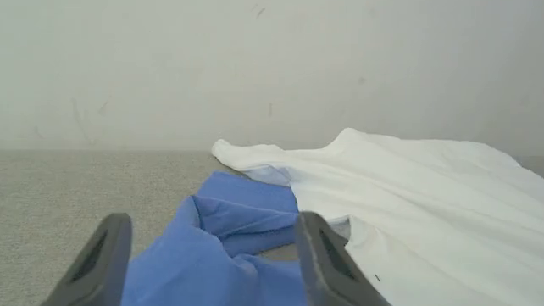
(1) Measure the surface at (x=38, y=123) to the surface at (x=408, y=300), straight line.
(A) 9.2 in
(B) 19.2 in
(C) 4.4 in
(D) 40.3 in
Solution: (B)
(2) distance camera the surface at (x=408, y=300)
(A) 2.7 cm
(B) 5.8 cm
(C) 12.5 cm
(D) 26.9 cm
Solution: (D)
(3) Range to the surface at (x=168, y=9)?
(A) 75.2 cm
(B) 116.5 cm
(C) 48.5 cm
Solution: (C)
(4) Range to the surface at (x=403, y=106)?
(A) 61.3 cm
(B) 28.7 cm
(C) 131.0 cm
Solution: (A)
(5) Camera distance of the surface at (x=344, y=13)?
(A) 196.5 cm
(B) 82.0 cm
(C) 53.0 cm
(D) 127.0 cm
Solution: (C)
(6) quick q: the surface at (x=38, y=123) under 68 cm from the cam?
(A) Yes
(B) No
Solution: (A)
